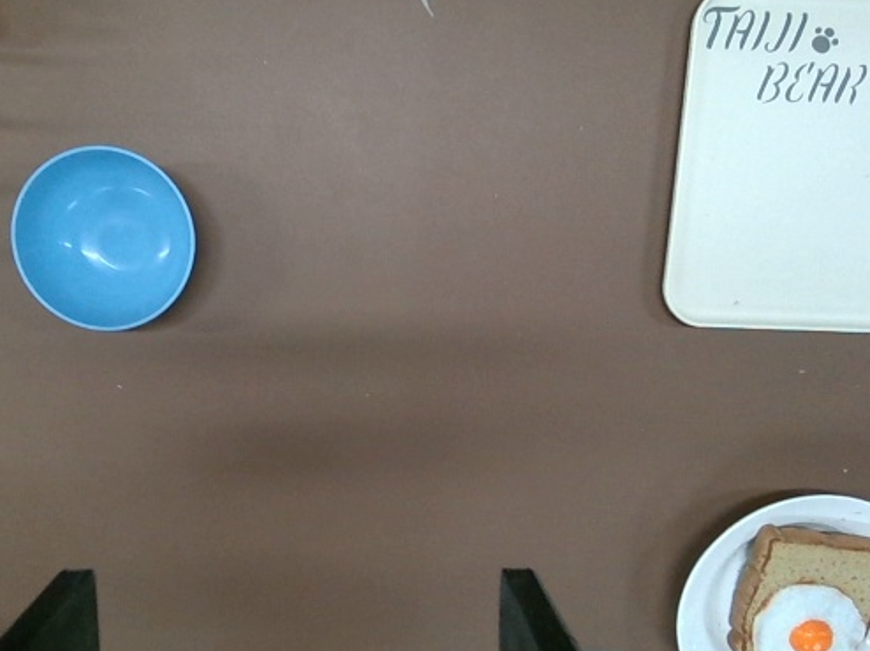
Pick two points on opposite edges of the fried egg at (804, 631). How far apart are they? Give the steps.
Actual size ≈ 9.3 cm
Opposite edges: (752, 631), (865, 631)
Size in the image = 865 - 752 = 113 px
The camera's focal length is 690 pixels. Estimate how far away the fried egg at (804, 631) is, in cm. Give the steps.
Depth = focal length · actual size / size in the image = 690 · 9.3 / 113 = 56.8 cm
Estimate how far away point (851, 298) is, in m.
0.545
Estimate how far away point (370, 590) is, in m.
0.596
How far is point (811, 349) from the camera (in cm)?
55.6
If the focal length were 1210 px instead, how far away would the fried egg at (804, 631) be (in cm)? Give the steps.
Depth = focal length · actual size / size in the image = 1210 · 9.3 / 113 = 99.6 cm
